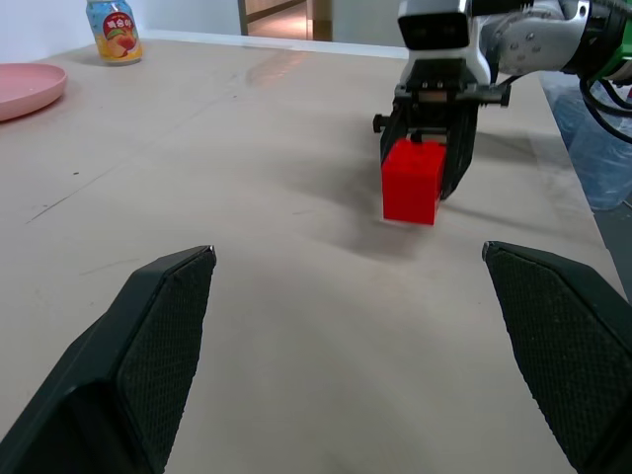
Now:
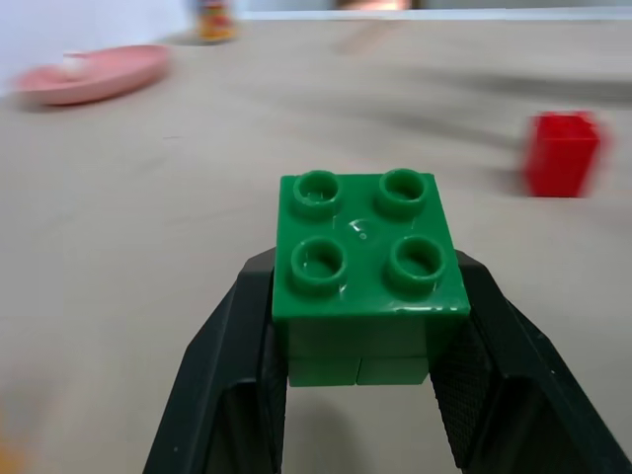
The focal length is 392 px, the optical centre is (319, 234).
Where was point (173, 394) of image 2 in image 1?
on the gripper
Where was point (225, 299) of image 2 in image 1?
on the gripper
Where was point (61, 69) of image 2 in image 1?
out of view
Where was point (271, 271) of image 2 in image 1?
on the gripper
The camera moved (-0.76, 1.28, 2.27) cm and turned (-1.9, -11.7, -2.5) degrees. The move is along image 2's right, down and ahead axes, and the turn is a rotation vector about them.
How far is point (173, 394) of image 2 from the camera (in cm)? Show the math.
Match in image 1: it moves with the camera, so can't triangulate
Depth by eye ≈ 5.9 cm
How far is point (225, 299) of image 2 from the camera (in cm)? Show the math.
Match in image 1: it moves with the camera, so can't triangulate
Depth by eye ≈ 7.3 cm
